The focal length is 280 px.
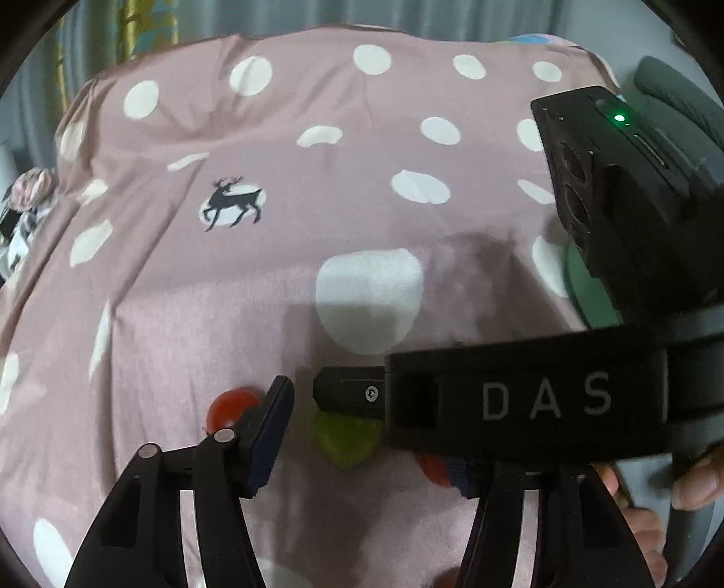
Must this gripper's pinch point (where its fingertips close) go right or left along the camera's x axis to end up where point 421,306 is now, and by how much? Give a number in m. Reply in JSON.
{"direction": "right", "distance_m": 0.039}

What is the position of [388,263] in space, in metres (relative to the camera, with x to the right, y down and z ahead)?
(0.018, -0.027, 0.163)

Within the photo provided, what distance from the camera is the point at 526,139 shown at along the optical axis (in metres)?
0.383

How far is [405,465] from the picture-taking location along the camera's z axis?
120 millimetres

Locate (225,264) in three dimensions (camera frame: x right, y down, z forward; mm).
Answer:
(-97, -32, 183)

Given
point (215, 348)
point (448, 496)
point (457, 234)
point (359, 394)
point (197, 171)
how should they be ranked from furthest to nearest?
point (197, 171)
point (457, 234)
point (215, 348)
point (448, 496)
point (359, 394)

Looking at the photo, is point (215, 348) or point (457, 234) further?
point (457, 234)

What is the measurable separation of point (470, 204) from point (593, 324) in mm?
177

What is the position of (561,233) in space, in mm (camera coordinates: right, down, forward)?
(229, -85, 247)

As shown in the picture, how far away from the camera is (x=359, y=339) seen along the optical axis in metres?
0.152

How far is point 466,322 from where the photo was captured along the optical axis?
0.171 metres

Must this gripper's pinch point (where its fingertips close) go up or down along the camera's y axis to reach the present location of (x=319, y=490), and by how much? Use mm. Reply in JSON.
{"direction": "down", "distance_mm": 51}

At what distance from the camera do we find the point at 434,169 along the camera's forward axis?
0.310 metres

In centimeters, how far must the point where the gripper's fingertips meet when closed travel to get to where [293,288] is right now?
6.2

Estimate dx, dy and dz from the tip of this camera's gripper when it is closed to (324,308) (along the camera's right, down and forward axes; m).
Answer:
(-0.019, -0.035, 0.021)

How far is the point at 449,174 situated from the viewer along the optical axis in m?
0.308

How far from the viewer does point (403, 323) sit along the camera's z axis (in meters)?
0.163

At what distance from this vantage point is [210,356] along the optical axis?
13.2 cm

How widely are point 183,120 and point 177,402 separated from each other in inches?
16.63

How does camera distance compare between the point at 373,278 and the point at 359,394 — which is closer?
the point at 359,394

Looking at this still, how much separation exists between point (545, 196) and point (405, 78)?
303 millimetres

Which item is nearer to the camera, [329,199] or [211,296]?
[211,296]

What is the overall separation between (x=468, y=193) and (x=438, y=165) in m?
0.067

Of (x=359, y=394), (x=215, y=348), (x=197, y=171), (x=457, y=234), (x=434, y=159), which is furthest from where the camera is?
(x=434, y=159)

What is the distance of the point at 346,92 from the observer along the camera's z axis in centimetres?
34.6

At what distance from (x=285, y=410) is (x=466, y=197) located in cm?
28.7

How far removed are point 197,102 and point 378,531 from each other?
52.4cm
